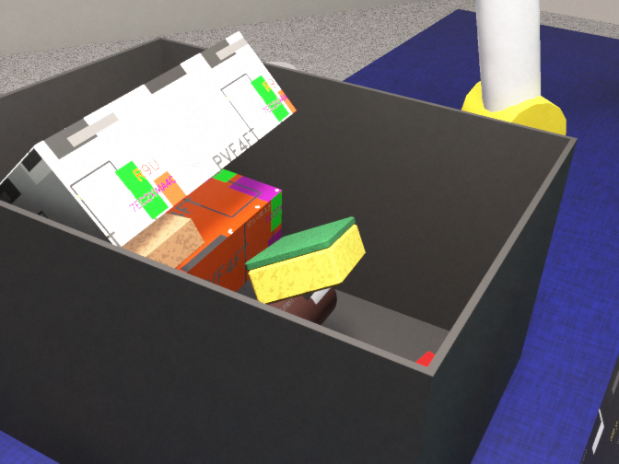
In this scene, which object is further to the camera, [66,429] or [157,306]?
[66,429]

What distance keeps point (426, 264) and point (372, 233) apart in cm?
5.9

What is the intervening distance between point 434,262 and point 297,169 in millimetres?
155

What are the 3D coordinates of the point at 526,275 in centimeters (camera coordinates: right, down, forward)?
(15.5, 3.1, 50.6)

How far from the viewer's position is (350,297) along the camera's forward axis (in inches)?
28.10

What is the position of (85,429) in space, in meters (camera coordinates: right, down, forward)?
(-0.152, 0.134, 0.492)

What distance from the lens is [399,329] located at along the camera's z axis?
675 mm

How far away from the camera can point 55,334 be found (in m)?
0.455

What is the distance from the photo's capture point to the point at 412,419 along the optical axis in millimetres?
330

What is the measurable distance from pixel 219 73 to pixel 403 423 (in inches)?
11.73

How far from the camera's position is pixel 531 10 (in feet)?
2.035

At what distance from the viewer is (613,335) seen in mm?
683

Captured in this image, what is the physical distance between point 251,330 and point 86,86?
0.358 metres

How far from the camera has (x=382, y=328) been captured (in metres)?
0.676

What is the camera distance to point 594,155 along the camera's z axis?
102.7 centimetres

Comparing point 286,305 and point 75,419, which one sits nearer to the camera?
point 75,419
